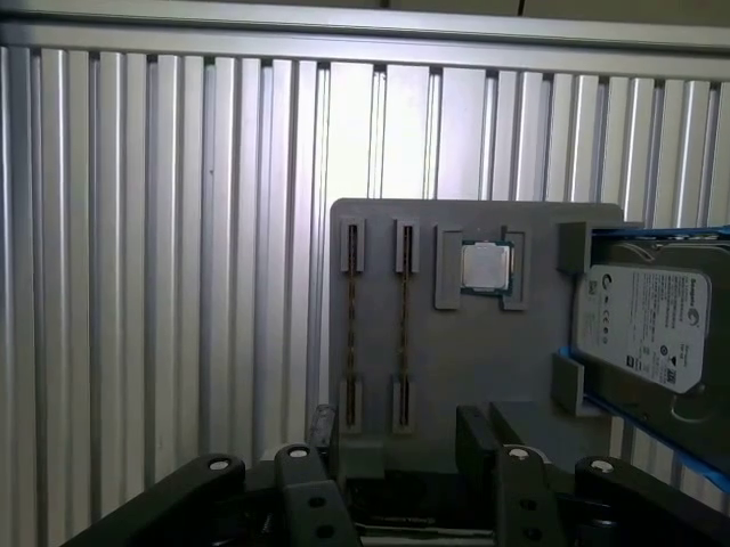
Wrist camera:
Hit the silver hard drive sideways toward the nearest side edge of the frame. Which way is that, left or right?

right

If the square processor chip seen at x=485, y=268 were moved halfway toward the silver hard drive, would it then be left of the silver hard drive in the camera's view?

yes

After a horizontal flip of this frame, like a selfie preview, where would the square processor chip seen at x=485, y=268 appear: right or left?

left

